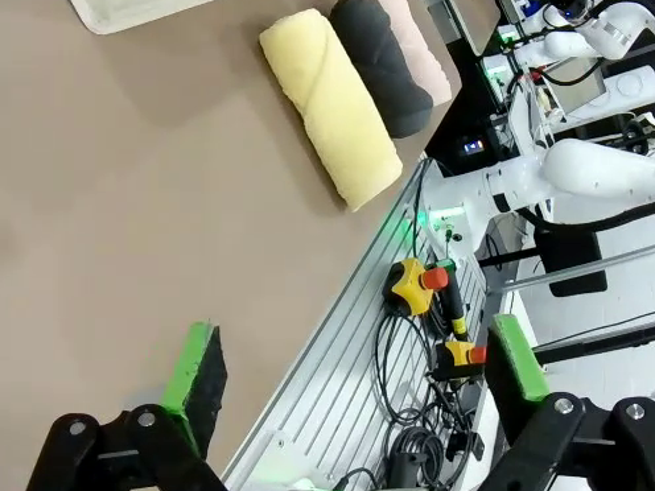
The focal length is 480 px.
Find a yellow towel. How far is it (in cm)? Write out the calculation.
Position in the image: (329, 106)
Edge pixels: (285, 17), (380, 193)
Size in pixels = √((380 - 285)² + (193 - 17)²) = 200 px
True size ≈ 20.9 cm
Distance from the camera = focal length × true size / size in pixels = 480 × 20.9 / 200 = 50.2 cm
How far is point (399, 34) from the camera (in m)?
0.725
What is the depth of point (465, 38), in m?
1.863
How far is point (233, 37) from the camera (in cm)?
46.6
